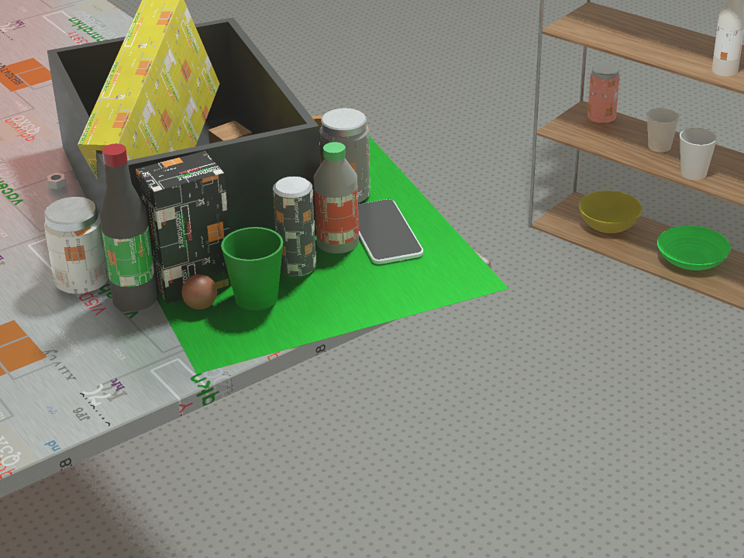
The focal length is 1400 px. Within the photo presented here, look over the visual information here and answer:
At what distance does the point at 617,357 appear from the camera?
10.889 feet

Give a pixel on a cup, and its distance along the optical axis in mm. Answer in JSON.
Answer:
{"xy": [253, 266], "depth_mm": 1823}

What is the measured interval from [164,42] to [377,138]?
225.1 centimetres

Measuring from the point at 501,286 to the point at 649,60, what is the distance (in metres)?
1.585

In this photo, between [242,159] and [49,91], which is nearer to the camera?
[242,159]

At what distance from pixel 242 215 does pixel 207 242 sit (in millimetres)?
116

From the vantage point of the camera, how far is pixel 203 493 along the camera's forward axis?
2.962 m

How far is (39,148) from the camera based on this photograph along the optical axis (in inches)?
88.89

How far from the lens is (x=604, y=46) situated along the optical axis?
133.66 inches

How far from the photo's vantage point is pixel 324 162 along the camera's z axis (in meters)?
1.932

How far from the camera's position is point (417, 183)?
13.134ft

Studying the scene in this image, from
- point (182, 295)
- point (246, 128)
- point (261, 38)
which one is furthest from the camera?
point (261, 38)

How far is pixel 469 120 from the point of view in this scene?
4309 millimetres

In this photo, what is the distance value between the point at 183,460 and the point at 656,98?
2116mm

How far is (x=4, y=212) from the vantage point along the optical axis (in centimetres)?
209.6

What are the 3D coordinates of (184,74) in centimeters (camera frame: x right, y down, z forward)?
(-27.6, -30.1, 206.4)

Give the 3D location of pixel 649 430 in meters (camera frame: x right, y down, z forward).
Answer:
(0.614, 0.335, 3.101)
